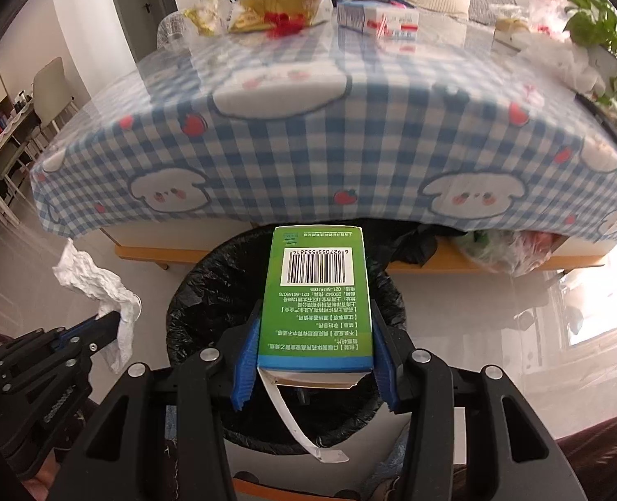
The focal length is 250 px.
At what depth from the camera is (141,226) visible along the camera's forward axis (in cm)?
39.5

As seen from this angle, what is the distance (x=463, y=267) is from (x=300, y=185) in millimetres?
317

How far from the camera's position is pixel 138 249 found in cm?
47.0

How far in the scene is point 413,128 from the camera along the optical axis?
164mm

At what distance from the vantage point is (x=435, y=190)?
0.220 metres

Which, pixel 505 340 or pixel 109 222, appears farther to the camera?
pixel 505 340

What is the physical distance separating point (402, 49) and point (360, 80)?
0.117 m

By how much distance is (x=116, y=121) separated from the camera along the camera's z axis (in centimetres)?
17.5

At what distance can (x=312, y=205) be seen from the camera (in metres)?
0.259

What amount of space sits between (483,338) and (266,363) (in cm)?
57.4

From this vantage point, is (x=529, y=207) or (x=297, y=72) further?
(x=529, y=207)

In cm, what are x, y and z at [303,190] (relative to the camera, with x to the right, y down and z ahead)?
(-0.5, -5.7, 24.0)

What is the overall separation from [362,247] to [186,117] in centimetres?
17.3

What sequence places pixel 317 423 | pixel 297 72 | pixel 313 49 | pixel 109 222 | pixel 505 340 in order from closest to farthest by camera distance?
pixel 297 72
pixel 313 49
pixel 317 423
pixel 109 222
pixel 505 340

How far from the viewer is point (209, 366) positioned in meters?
0.070

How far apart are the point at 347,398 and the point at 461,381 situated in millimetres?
247

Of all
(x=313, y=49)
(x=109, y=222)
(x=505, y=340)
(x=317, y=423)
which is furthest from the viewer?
(x=505, y=340)

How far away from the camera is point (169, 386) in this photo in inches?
2.56

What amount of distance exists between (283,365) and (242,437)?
7.86 inches

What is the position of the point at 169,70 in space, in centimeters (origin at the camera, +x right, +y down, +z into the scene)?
(-18.8, -23.7, 23.7)

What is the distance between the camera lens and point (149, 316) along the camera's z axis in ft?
1.903

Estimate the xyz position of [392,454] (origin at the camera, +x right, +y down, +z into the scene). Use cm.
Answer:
(14.9, 37.8, 33.4)

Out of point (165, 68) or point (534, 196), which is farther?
point (165, 68)
